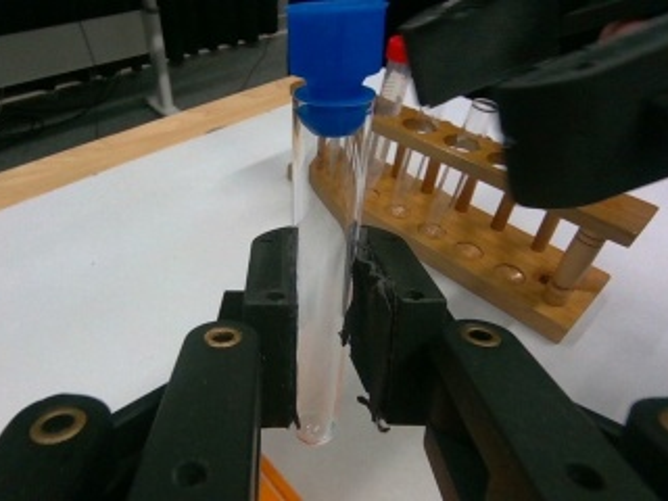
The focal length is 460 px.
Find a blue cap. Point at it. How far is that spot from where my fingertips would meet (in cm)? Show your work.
Where the fingertips would meet: at (320, 281), depth: about 11.4 cm
Blue cap: at (335, 28), depth: about 5.9 cm
Ahead = object depth - fingertip depth = 5.9 - 11.4 = -5.5 cm
Right of the fingertips: about -0.3 cm
Down from the fingertips: about -3.7 cm
Straight-line distance = sqrt(ahead^2 + right^2 + down^2) = sqrt((-5.5)^2 + (-0.3)^2 + (-3.7)^2) = 6.6 cm
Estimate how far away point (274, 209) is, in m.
0.37
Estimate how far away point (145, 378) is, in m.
0.25
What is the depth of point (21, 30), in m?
1.51
